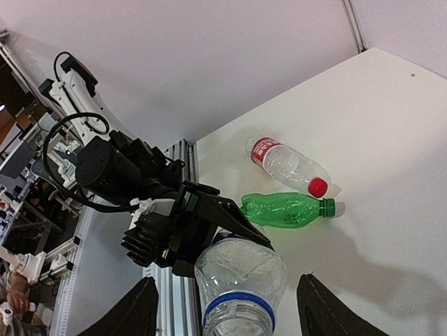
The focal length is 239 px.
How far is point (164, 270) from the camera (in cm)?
46.5
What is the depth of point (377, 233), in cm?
29.9
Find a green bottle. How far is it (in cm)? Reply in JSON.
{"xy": [283, 210], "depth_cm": 36.9}
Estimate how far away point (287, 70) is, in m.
0.73
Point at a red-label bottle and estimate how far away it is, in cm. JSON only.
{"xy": [283, 163], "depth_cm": 44.4}
